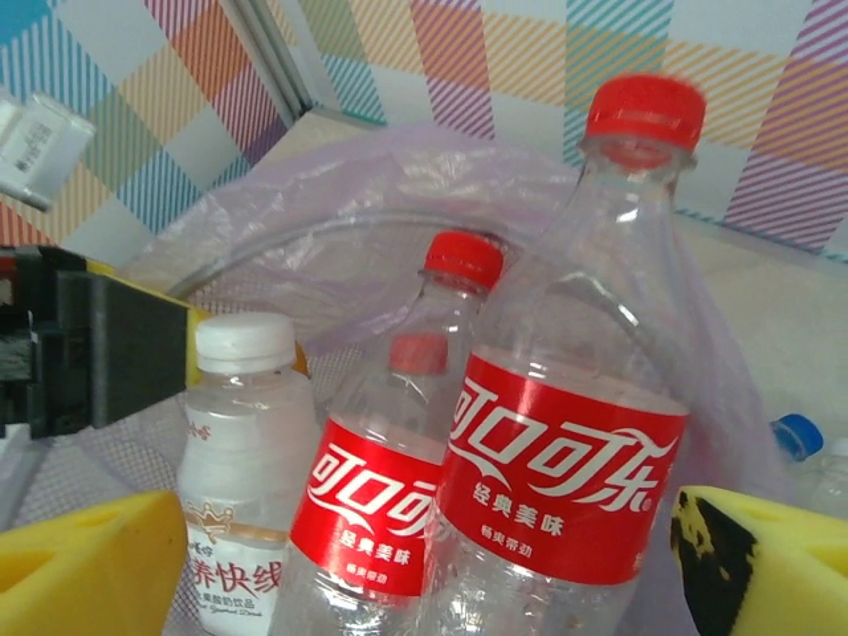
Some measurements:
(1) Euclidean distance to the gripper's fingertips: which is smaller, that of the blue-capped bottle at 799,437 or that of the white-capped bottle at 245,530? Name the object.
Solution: white-capped bottle
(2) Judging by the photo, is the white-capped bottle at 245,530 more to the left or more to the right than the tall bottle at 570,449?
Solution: left
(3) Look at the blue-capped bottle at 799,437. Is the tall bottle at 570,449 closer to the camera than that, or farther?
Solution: closer
